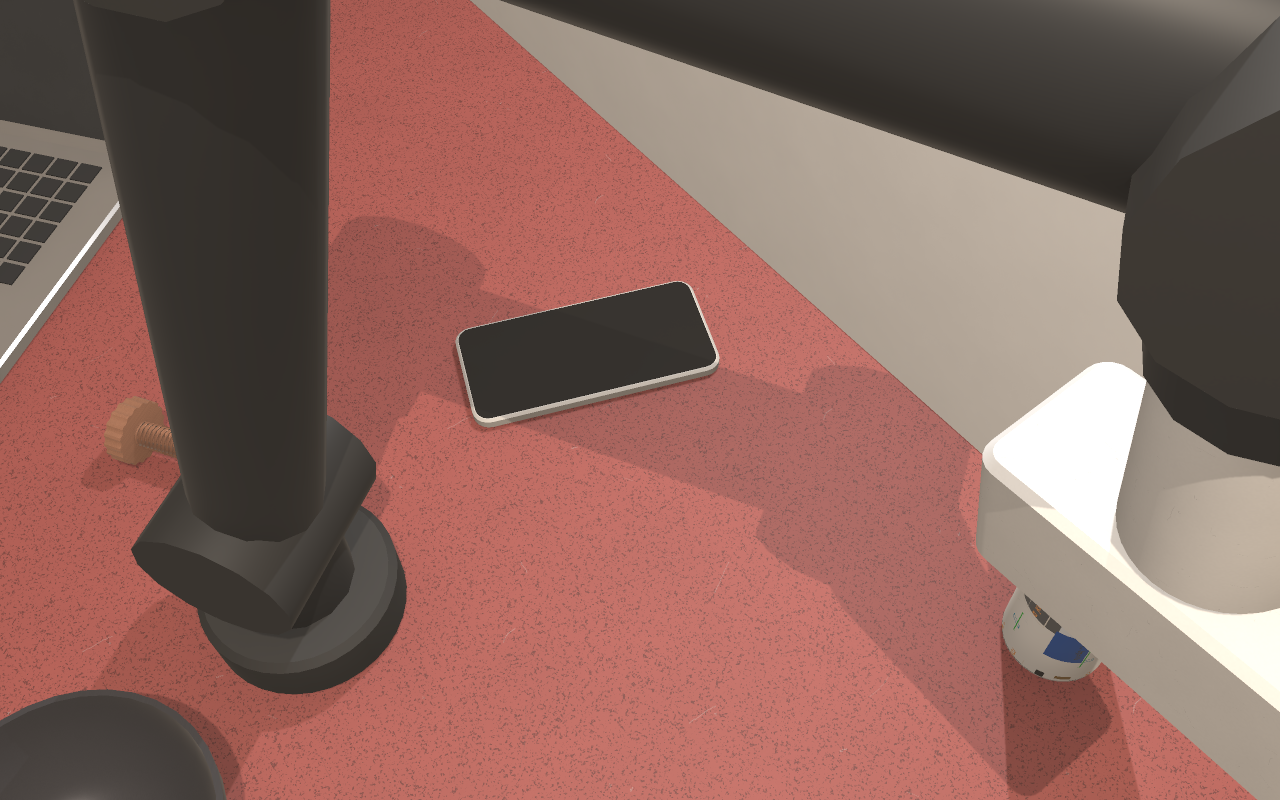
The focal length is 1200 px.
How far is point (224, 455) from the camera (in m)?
0.450
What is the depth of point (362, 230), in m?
0.807
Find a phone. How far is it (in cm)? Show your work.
Position in the image: (585, 353)
Edge pixels: (465, 381), (706, 323)
Span in the image = √((706 − 465)² + (381 − 323)²) = 248 px
Real span ≈ 15.3 cm
Distance = focal length × real span / span in the image = 1200 × 15.3 / 248 = 74.0 cm
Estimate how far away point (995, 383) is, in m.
0.910
